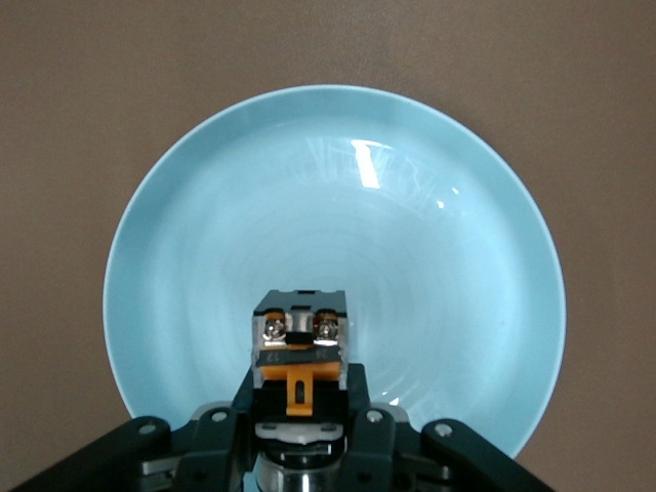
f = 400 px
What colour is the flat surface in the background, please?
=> Brown
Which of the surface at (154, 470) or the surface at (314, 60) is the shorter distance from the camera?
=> Going with the surface at (154, 470).
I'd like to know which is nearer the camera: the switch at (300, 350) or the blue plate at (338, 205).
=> the switch
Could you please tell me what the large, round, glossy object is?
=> It is a light blue plate.
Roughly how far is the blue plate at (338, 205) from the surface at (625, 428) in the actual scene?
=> They're about 16.1cm apart.
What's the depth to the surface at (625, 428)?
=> Depth: 17.5cm.
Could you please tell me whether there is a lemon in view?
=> No, there is no lemon in view.
